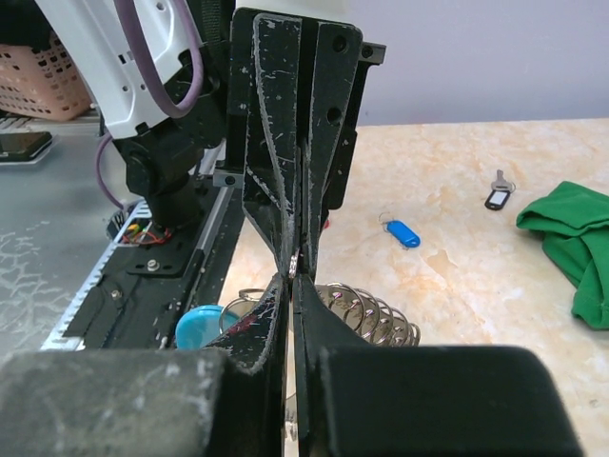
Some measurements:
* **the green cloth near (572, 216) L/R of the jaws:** Right
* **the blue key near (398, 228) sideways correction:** Right: 11.8 centimetres
